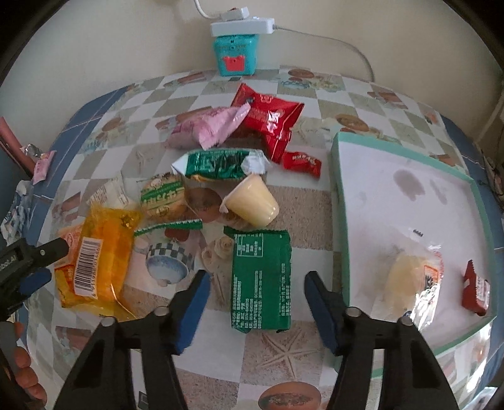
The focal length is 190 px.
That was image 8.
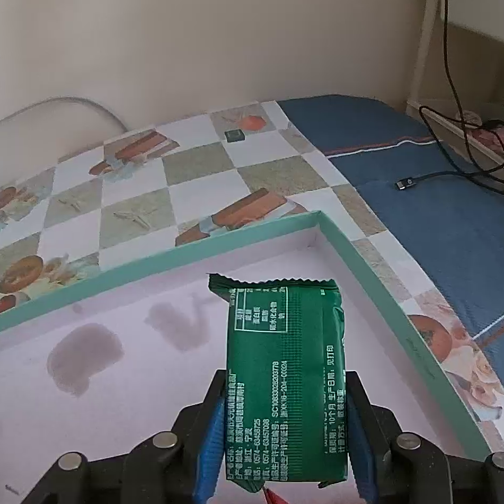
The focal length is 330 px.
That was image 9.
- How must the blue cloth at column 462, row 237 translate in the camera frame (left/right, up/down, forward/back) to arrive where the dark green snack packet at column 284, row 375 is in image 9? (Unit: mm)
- Left 155 mm; down 75 mm; back 143 mm
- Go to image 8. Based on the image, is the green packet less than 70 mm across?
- Yes
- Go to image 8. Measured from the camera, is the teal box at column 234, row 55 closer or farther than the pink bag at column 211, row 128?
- Farther
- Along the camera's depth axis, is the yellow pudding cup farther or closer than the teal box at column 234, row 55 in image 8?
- Closer
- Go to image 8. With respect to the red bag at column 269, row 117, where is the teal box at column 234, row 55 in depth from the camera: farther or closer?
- Farther
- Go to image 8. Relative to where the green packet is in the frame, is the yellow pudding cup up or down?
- Up
